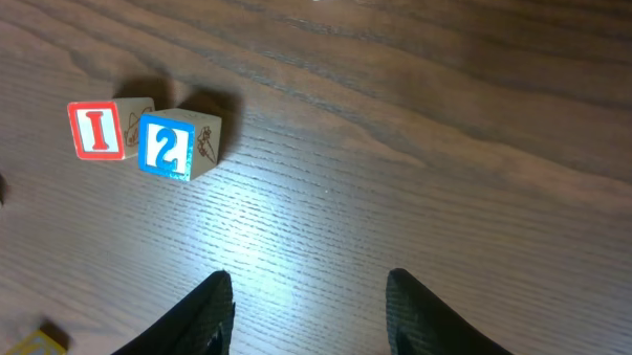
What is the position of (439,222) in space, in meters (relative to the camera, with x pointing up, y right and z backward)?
(-0.024, 0.065, -0.181)

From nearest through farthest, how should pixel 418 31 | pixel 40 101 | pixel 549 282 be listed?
pixel 418 31 → pixel 549 282 → pixel 40 101

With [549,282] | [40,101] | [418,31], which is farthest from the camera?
[40,101]

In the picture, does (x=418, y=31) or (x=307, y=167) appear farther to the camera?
(x=307, y=167)

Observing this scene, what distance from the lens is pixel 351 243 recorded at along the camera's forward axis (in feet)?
0.633

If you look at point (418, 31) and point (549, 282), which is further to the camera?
point (549, 282)

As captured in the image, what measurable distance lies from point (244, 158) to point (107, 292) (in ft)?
0.495

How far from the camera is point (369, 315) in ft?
0.668

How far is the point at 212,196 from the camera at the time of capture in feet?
0.660

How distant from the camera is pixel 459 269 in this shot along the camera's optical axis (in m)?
0.186

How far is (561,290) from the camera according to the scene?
0.179 meters

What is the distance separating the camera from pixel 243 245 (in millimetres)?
206

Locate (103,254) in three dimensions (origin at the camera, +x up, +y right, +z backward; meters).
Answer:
(-0.054, -0.147, -0.230)

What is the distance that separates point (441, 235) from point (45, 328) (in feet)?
0.995

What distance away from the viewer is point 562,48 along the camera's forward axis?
0.150 meters

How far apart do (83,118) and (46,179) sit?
0.088 metres

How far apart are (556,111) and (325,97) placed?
107 mm

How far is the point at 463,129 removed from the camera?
0.166 metres

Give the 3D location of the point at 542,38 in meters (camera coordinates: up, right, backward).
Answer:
(0.061, 0.099, -0.150)

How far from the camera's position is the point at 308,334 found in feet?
0.705

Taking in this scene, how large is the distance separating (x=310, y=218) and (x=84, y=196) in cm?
15.3

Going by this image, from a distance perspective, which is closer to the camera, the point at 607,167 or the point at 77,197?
the point at 607,167

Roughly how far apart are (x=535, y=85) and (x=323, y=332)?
177 millimetres
